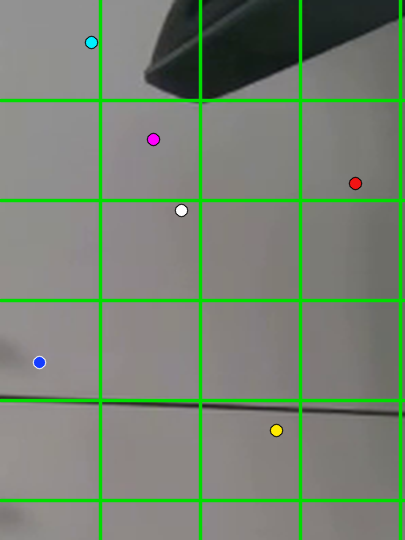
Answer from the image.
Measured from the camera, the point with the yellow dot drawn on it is 57.2 cm away.
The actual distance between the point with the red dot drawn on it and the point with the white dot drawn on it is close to 18.1 cm.
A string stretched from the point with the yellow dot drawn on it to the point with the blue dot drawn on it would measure 18.0 cm.
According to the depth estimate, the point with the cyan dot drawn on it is 53.2 cm from the camera.
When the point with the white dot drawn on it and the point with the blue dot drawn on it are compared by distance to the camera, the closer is the point with the blue dot drawn on it.
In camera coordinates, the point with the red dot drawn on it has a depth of 68.2 cm.
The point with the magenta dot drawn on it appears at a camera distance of 54.9 cm.
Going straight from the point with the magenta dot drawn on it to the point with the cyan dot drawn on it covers 6.1 cm.
